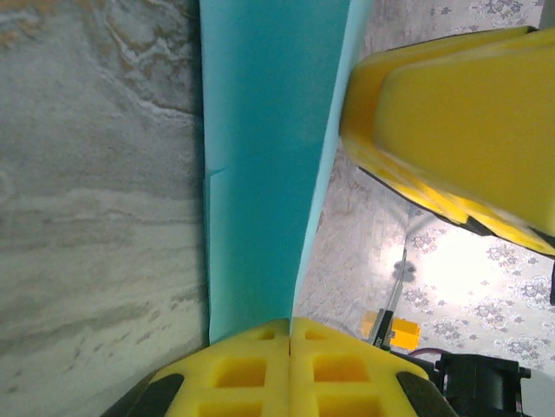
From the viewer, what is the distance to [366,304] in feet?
0.98

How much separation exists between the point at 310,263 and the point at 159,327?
0.09 metres

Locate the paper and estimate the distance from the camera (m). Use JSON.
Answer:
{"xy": [261, 174], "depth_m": 0.067}

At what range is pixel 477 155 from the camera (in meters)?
0.06

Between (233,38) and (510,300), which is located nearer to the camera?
(233,38)

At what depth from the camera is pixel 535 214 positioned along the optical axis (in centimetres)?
6.0

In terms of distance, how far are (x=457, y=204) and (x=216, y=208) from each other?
54 mm

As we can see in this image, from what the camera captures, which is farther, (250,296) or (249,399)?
(250,296)

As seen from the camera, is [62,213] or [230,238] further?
[230,238]

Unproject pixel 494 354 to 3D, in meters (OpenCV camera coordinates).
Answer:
(0.391, 0.266, 0.618)

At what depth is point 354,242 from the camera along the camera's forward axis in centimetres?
21.8

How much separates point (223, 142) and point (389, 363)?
54mm

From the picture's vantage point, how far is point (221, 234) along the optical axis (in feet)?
0.24

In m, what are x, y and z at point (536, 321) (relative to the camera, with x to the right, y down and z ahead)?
(0.436, 0.191, 0.576)

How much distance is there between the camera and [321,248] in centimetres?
15.5

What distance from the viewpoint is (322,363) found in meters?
0.07

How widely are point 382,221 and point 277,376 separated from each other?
27.2 cm

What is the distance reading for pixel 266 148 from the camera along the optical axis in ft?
0.21
